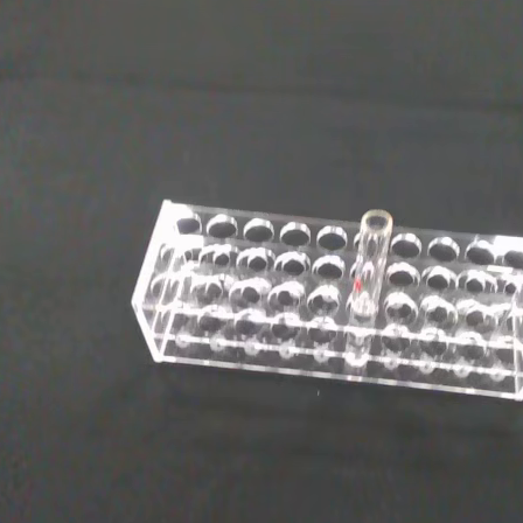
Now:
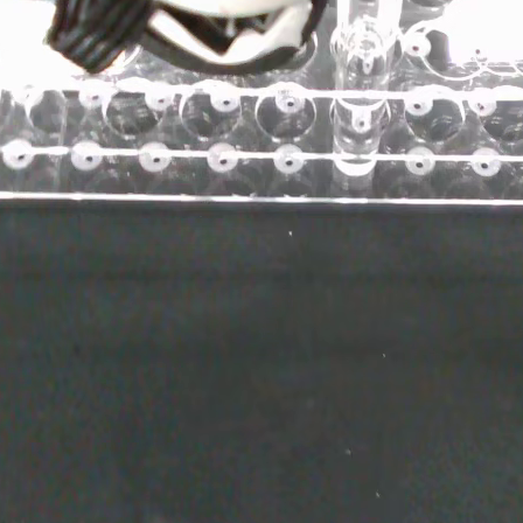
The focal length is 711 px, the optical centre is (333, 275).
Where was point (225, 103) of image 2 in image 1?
[292, 323]
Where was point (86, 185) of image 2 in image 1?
[215, 357]
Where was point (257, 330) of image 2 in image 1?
[295, 443]
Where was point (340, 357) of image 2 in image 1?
[338, 462]
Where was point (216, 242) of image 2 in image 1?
[279, 394]
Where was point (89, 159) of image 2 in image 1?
[218, 346]
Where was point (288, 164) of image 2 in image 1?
[321, 357]
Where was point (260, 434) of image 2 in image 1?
[292, 498]
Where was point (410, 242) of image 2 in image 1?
[382, 403]
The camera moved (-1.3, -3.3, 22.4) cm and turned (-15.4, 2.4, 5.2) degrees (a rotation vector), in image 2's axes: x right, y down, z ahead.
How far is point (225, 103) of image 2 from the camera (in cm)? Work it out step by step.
Same point in image 1: (292, 323)
Lens distortion: small
Corrected for the turn = (292, 323) rotated by (15.4, -2.4, -5.2) degrees = (257, 135)
Parallax in x = 257 − 225 = 32 px
Pixels from centre = 257 − 333 = -76 px
Depth = (focal length × move right − pixels from centre × move ahead) / parallax = (711 × (-1.3) − (-76) × 22.4) / 32 = (-924.3 − (-1702.4)) / 32 = 778.1 / 32 = 24.3 cm
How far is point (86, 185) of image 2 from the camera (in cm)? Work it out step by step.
Same point in image 1: (215, 357)
Lens distortion: small
Corrected for the turn = (215, 357) rotated by (15.4, -2.4, -5.2) degrees = (183, 177)
Parallax in x = 183 − 86 = 97 px
Pixels from centre = 183 − 333 = -150 px
Depth = (focal length × move right − pixels from centre × move ahead) / parallax = (711 × (-1.3) − (-150) × 22.4) / 97 = (-924.3 − (-3360)) / 97 = 2435.7 / 97 = 25.1 cm
